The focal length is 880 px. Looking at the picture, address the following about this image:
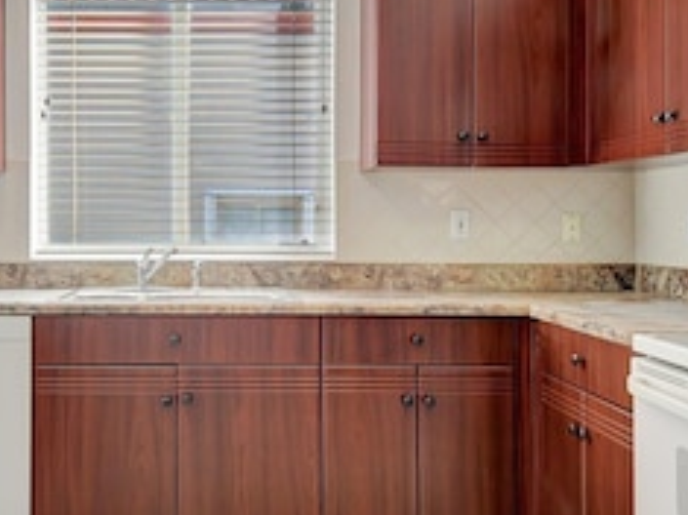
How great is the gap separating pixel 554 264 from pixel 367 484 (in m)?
1.16

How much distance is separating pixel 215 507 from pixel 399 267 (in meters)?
1.14

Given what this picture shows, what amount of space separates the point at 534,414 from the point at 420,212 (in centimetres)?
90

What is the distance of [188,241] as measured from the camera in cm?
338

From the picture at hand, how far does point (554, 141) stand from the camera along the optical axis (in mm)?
3161

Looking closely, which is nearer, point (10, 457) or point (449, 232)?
point (10, 457)

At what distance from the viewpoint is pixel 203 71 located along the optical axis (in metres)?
3.35

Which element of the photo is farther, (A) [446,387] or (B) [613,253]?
(B) [613,253]

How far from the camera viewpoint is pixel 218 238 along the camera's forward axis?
3.39 metres

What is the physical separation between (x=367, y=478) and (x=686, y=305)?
1.13m

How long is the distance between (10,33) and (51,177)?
0.57 m

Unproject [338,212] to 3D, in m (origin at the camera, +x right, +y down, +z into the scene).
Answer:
(-0.04, -0.18, 3.39)

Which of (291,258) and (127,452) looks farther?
(291,258)

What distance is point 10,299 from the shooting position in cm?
280

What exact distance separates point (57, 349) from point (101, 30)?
1.30 meters

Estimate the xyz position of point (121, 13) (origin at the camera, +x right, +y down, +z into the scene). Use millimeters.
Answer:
(-869, -949, 3281)

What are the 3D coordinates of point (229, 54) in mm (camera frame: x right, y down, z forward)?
(-454, -795, 3361)

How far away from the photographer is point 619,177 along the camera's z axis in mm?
3505

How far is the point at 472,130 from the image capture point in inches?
123

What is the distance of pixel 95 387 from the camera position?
2.75 meters

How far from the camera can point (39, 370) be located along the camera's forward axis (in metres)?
2.72
